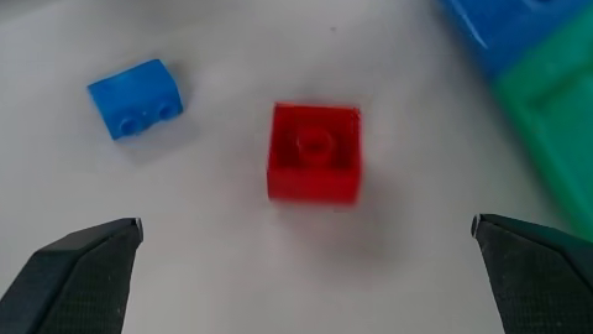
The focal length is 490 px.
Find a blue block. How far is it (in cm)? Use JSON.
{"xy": [138, 97], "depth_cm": 18.8}
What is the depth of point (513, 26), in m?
0.175
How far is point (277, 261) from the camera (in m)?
0.174
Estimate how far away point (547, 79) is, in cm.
16.1
